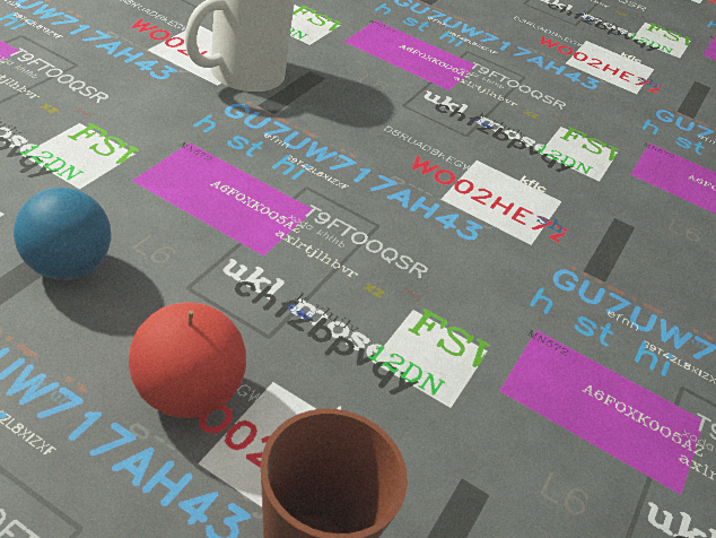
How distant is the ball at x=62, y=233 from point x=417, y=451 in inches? 9.9 in.
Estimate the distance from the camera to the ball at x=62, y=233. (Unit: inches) 18.5 in.
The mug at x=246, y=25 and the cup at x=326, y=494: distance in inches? 16.6 in.
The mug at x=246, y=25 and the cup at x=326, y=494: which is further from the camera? The mug.
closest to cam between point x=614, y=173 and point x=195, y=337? Point x=195, y=337.
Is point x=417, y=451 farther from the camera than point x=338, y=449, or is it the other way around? Point x=417, y=451.
